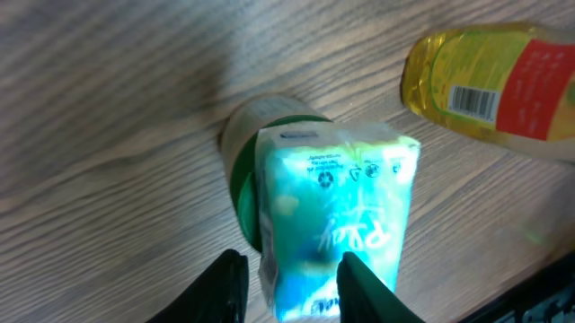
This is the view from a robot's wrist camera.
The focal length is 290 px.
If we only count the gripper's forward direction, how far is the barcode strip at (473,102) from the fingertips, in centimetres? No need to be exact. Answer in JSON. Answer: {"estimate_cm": 8}
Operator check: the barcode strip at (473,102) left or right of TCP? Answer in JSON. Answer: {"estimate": "right"}
